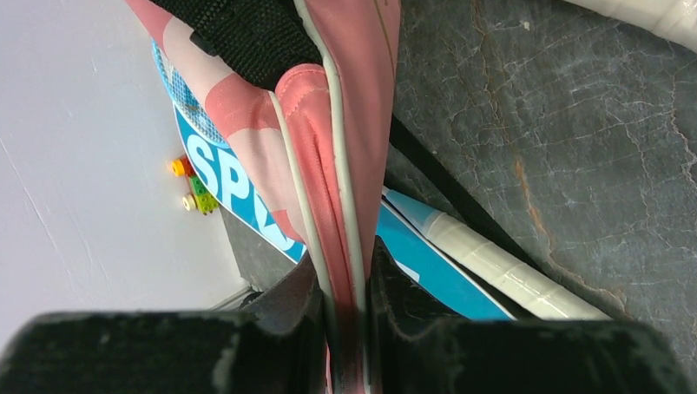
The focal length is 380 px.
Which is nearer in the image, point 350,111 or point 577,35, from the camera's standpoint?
point 350,111

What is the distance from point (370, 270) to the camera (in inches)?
3.87

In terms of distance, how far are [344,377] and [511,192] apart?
0.197m

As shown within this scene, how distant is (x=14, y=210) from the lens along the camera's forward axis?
0.514 meters

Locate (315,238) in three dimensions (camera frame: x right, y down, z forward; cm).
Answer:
(-0.8, 1.0, 9.5)

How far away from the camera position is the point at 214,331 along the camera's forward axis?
1.30 inches

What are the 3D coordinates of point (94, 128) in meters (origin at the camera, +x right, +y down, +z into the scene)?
(-0.378, -0.101, 0.559)

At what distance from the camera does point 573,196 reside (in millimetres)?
224

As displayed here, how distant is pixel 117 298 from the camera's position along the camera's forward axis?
0.619m

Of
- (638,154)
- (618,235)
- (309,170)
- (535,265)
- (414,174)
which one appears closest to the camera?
(309,170)

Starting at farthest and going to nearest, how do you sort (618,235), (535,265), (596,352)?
(535,265) > (618,235) > (596,352)

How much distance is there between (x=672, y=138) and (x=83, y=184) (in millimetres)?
673

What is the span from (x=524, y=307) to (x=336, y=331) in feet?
0.668

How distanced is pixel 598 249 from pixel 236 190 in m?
0.453

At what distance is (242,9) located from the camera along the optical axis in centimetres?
9.6

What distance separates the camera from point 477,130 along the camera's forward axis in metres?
0.254

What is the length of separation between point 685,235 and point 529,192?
81mm

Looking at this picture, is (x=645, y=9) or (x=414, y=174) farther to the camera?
(x=414, y=174)

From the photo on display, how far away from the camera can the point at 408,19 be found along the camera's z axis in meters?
0.260

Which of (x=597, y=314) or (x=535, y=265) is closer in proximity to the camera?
(x=597, y=314)

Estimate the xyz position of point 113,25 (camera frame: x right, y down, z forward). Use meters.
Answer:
(-0.347, -0.253, 0.553)

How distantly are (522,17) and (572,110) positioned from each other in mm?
59

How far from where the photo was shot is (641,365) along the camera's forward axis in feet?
0.100
